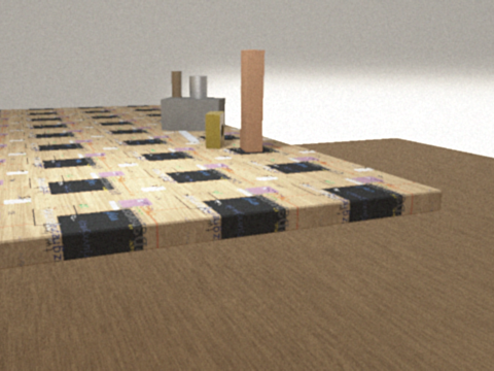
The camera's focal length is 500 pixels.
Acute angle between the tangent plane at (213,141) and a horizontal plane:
90°
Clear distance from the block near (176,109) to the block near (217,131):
179 mm
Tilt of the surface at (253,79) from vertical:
0°
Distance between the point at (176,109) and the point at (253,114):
351 mm
